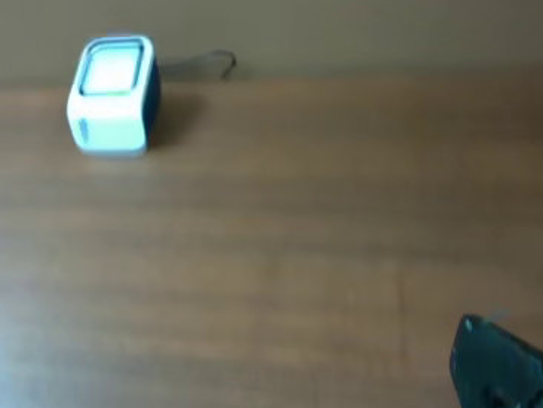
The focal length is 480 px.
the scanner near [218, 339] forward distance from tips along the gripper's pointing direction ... 20.8 cm
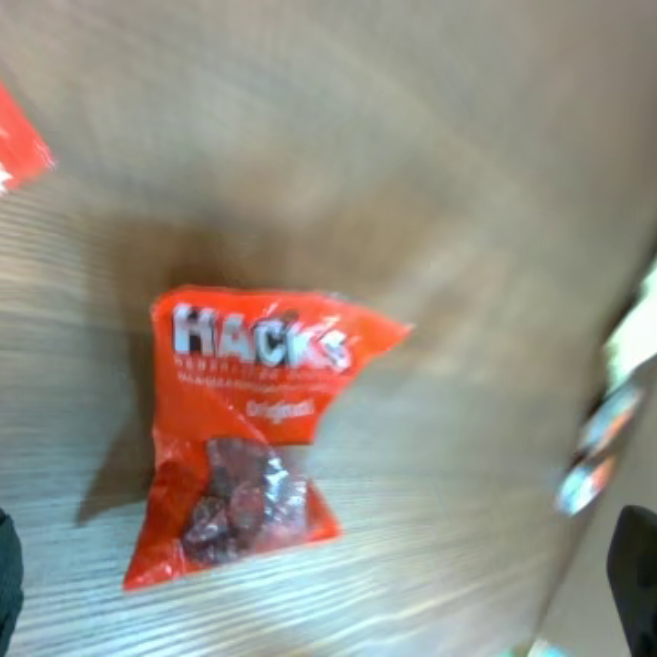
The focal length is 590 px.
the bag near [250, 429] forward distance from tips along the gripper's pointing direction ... 12.4 cm
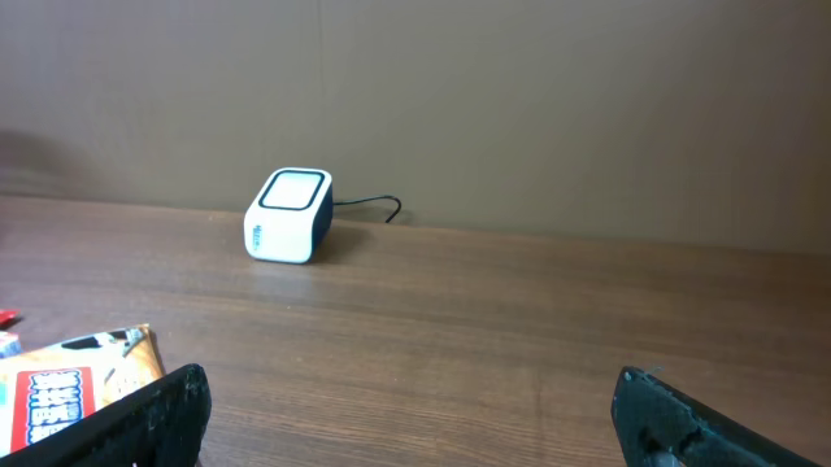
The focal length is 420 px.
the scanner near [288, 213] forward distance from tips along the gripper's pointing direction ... 40.5 cm
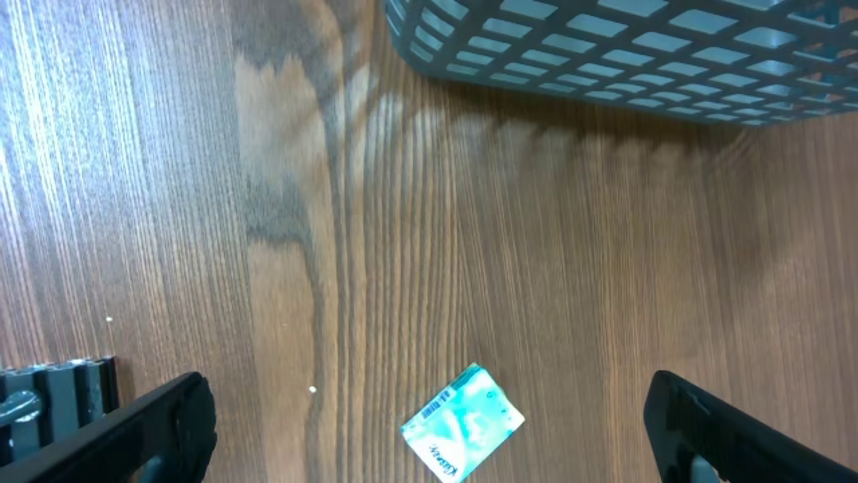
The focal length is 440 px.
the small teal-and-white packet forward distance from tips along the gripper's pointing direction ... 14.9 cm
